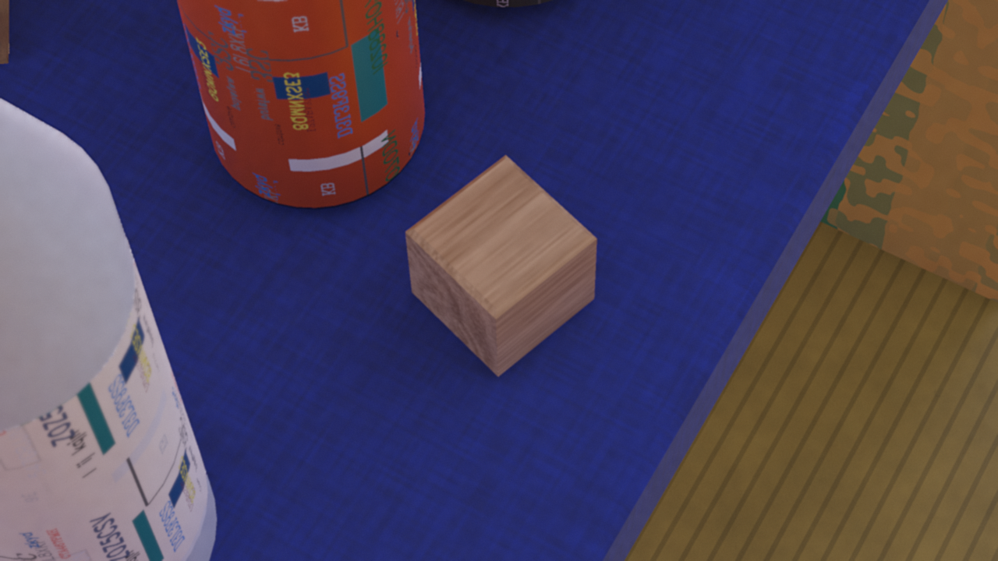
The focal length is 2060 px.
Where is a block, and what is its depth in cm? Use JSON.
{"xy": [501, 264], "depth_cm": 45.8}
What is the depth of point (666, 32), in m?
0.526
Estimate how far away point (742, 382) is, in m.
1.404
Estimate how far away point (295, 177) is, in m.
0.485
